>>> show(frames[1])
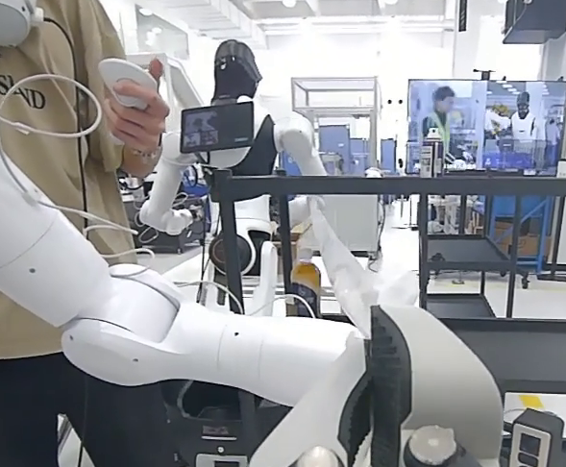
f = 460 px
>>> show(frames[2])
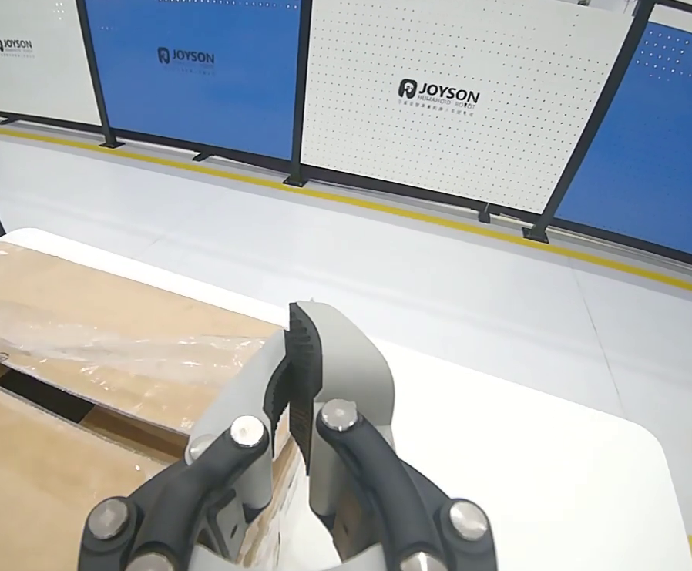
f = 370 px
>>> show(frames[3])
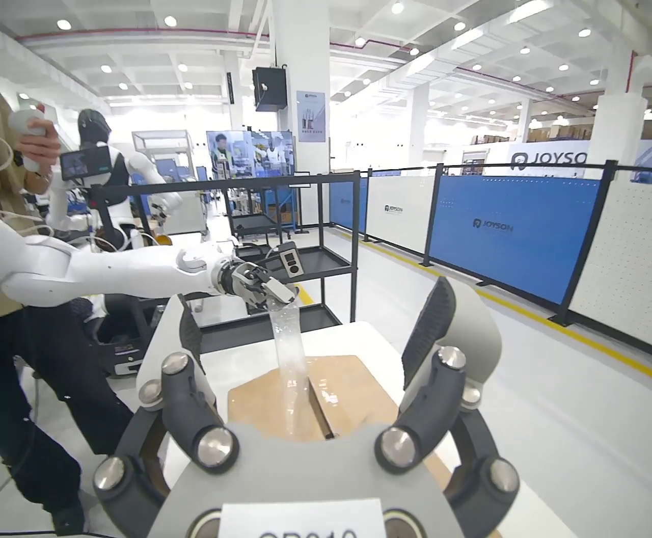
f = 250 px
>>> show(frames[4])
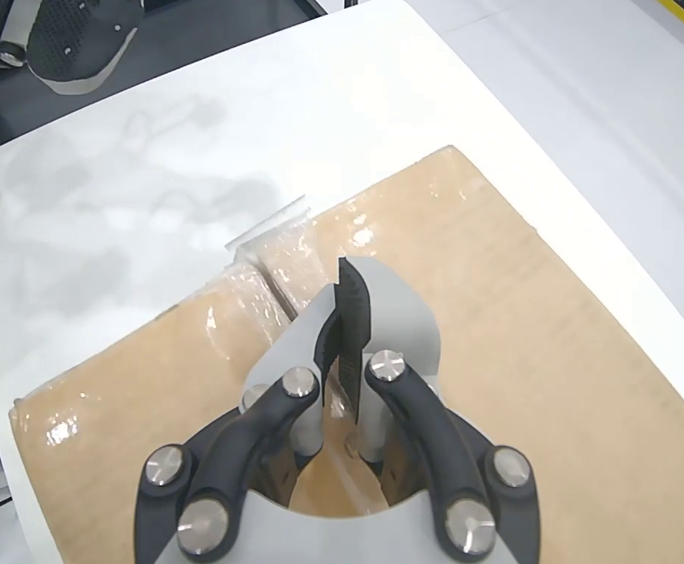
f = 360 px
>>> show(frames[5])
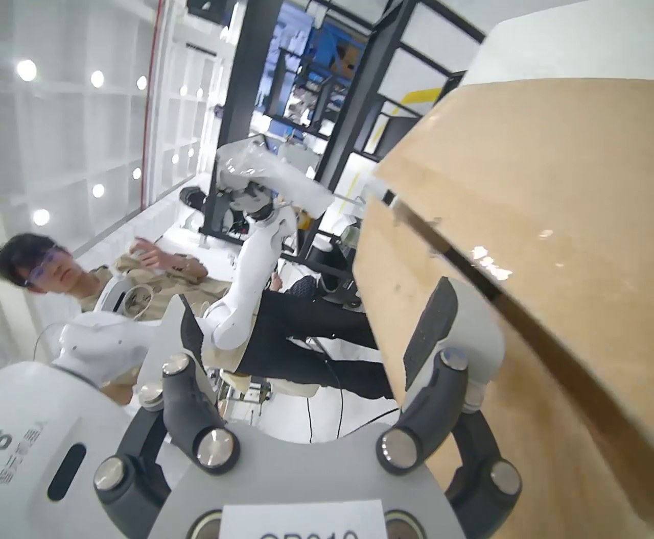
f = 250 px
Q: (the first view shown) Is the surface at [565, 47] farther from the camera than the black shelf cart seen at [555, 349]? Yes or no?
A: Yes.
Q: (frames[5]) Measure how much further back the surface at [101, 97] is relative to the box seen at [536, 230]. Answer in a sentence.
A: The extra depth of the surface at [101, 97] over the box seen at [536, 230] is 10.7 ft.
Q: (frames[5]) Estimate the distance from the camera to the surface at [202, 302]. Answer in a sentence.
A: From where the picture was taken, the surface at [202, 302] is about 3.0 ft away.
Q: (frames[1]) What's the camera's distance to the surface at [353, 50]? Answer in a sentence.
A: The surface at [353, 50] appears at a camera distance of 20.9 ft.
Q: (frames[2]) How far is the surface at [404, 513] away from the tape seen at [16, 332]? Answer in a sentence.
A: The 3D distance between the surface at [404, 513] and the tape seen at [16, 332] comes to 0.9 ft.
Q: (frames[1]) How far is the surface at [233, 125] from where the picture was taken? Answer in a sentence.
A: The image puts the surface at [233, 125] at a depth of 5.1 ft.
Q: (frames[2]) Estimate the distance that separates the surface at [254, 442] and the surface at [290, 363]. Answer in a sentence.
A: A straight line from the surface at [254, 442] to the surface at [290, 363] would be 0.1 ft long.
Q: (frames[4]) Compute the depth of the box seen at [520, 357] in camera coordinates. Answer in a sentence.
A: The depth of the box seen at [520, 357] is 0.5 ft.
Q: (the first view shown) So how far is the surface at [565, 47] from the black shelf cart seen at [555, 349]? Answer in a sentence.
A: A string stretched from the surface at [565, 47] to the black shelf cart seen at [555, 349] would measure 11.3 ft.
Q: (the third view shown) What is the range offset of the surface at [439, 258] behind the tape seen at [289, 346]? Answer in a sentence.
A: Behind the tape seen at [289, 346], at a greater camera distance, sits the surface at [439, 258], by 8.1 ft.
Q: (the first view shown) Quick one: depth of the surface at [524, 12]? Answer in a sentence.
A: The surface at [524, 12] appears at a camera distance of 11.8 ft.
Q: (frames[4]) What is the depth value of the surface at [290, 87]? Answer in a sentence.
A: The camera's distance to the surface at [290, 87] comes out to 1.4 ft.
